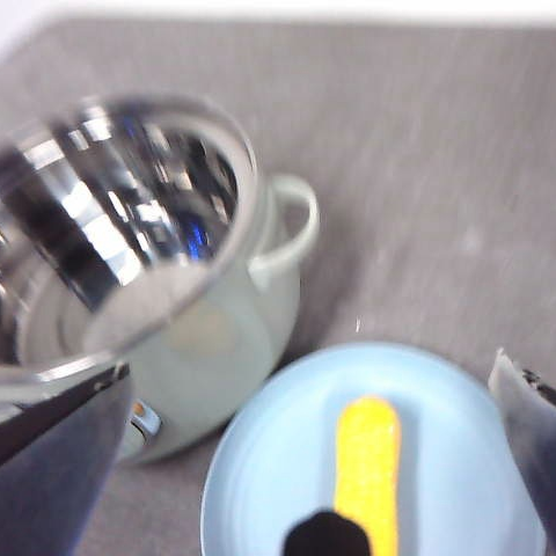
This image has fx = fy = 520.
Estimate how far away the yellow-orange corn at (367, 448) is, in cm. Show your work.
Physical size ≈ 7.8 cm
Endpoints: (366, 533), (369, 396)
Apparent size = √((369 − 366)² + (533 − 396)²) = 137 px
Depth = focal length × physical size / apparent size = 520 × 7.8 / 137 = 29.6 cm
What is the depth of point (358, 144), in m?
0.550
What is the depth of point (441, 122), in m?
0.546
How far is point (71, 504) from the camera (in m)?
0.101
